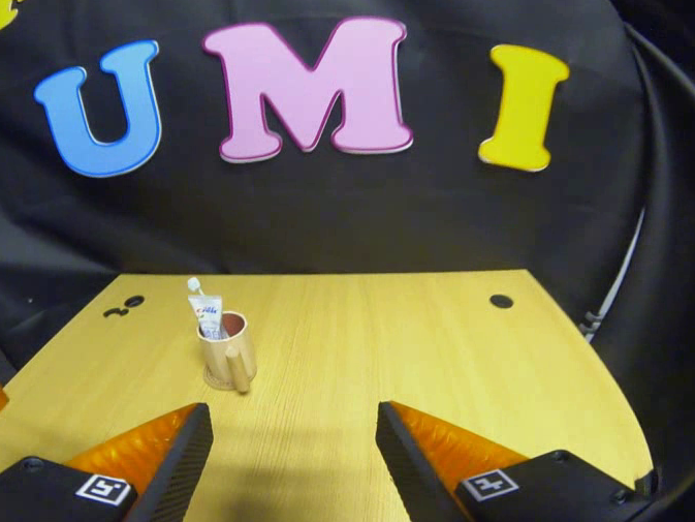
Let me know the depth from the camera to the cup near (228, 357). 42.3 cm
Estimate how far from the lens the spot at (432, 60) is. 49.0 cm
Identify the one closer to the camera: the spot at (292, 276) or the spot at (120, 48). the spot at (120, 48)
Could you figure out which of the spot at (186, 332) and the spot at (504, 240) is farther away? the spot at (504, 240)
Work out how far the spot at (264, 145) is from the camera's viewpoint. 56.9 cm
